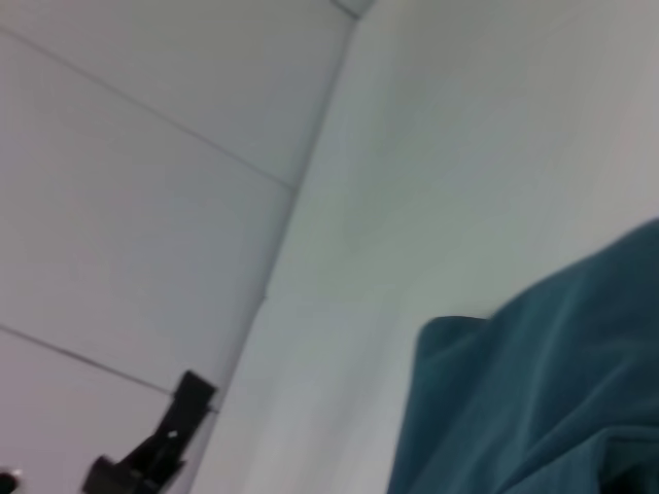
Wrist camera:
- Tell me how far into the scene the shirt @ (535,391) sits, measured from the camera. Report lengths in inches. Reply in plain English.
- The range from the camera to the shirt @ (535,391) is 13.7 inches.
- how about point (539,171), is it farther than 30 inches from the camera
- No
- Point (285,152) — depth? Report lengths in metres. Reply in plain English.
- Point (285,152) lies at roughly 1.058 metres from the camera.
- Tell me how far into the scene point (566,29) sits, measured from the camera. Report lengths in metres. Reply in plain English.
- Point (566,29) sits 0.508 metres from the camera.
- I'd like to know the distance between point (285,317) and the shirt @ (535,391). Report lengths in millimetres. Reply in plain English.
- Straight-line distance, point (285,317) to the shirt @ (535,391): 489 millimetres.
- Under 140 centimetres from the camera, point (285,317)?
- Yes
